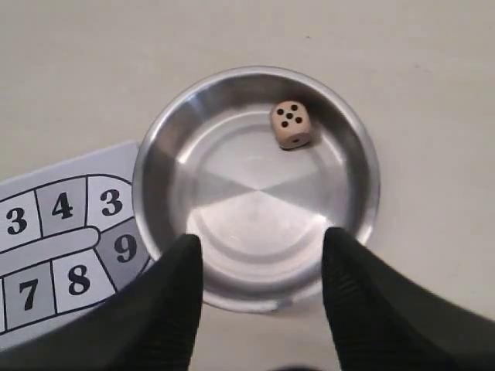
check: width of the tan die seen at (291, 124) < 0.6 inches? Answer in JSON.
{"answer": false}
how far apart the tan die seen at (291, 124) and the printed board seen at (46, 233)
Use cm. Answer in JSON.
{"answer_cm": 22.6}
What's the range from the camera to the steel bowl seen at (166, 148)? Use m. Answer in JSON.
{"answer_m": 0.310}
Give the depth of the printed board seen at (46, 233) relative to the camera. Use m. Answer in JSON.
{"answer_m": 0.328}
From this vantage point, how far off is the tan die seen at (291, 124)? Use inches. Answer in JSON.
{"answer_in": 11.6}
